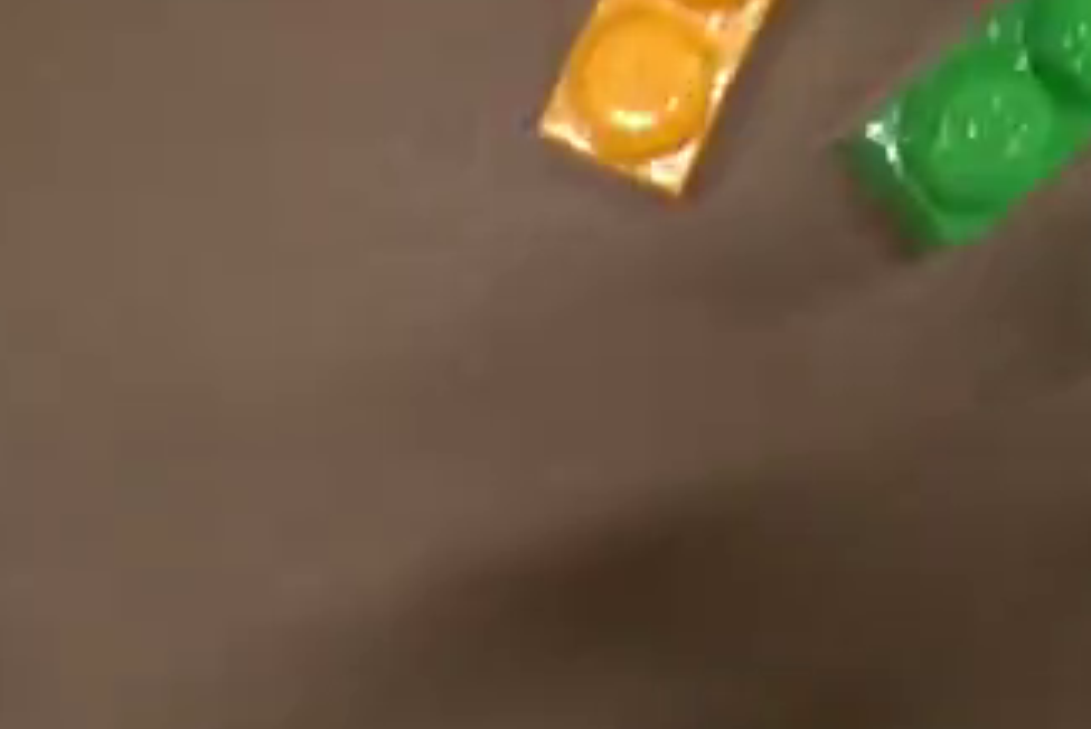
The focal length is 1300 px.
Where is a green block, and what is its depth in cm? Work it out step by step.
Position in the image: (1065, 58)
Opposite edges: (981, 28), (1082, 149)
Apparent size = √((1082 - 981)² + (149 - 28)²) = 158 px
True size ≈ 3.0 cm
Distance = focal length × true size / apparent size = 1300 × 3.0 / 158 = 24.7 cm
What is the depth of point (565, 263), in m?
0.29
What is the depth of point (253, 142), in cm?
29.0
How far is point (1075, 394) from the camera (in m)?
0.29
